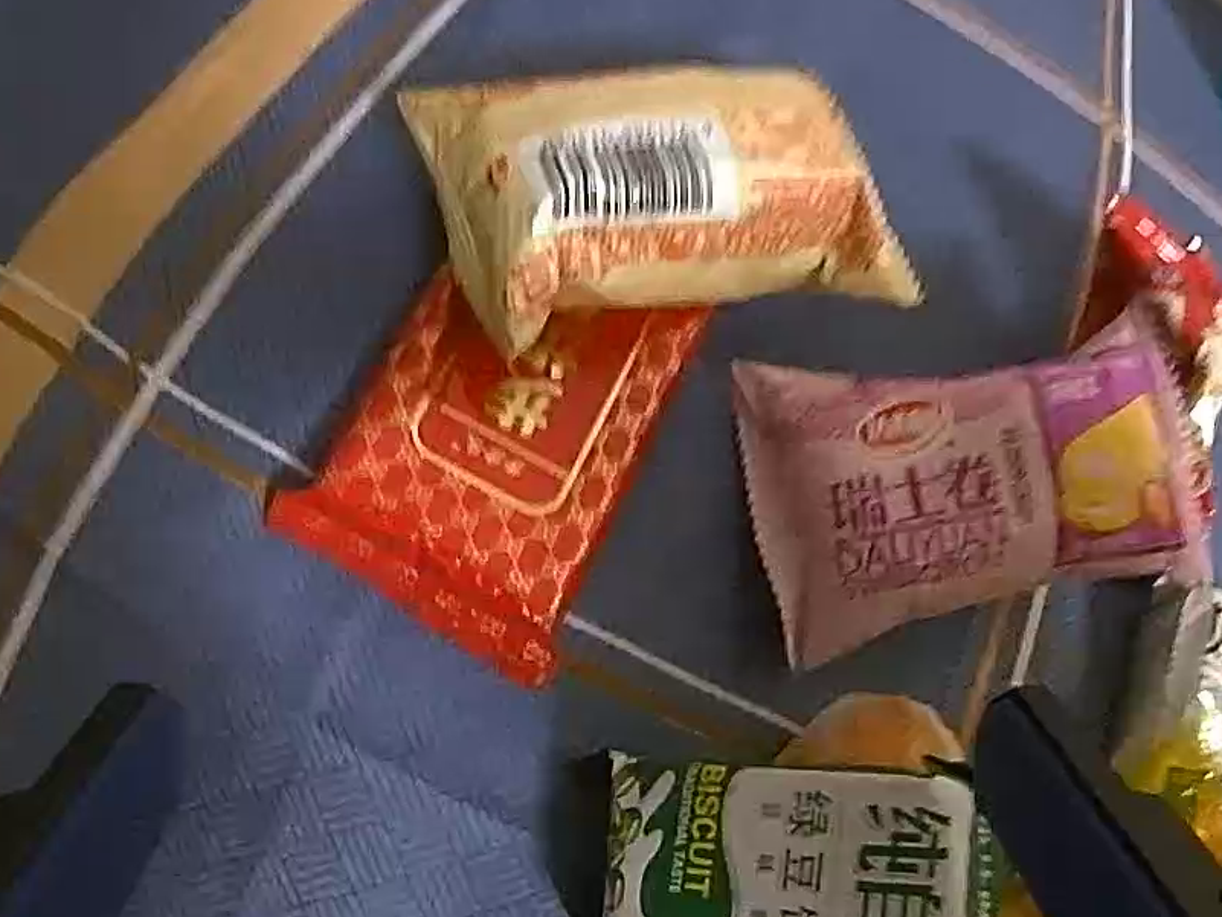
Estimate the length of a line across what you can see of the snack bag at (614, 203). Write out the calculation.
Physical size ≈ 8.4 cm
Edge pixels: (445, 224), (868, 173)
Size in pixels = √((868 - 445)² + (224 - 173)²) = 426 px
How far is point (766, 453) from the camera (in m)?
0.19
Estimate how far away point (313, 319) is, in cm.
18.5
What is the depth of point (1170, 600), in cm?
19.5
